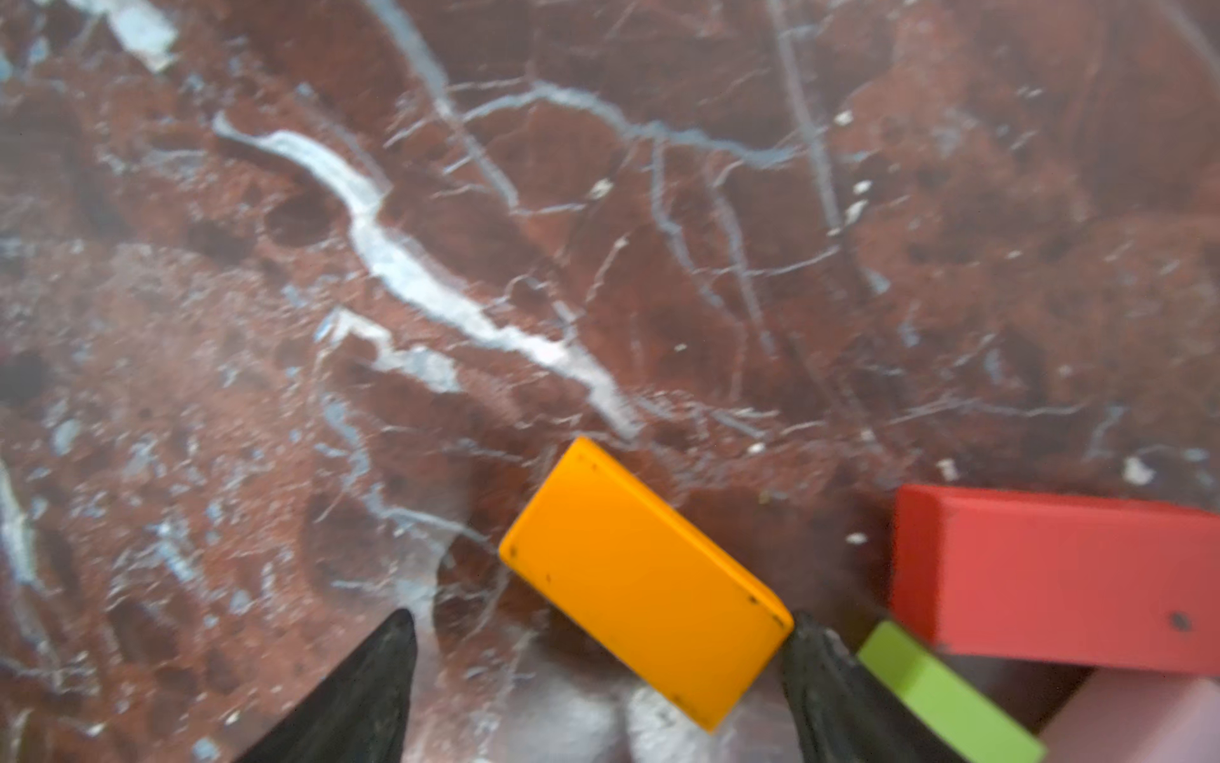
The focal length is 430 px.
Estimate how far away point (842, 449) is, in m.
0.10
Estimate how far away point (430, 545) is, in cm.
10.6
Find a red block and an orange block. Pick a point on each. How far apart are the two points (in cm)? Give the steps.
Red block: pixel (1027, 576), depth ~ 8.6 cm
Orange block: pixel (612, 554), depth ~ 9.0 cm
Gap across the image ~ 8.3 cm
Depth gap = 9.0 - 8.6 = 0.4 cm
Straight-line distance = sqrt(gap across the image**2 + depth gap**2) = sqrt(8.3**2 + 0.4**2) = 8.3 cm
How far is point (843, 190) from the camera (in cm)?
10.1
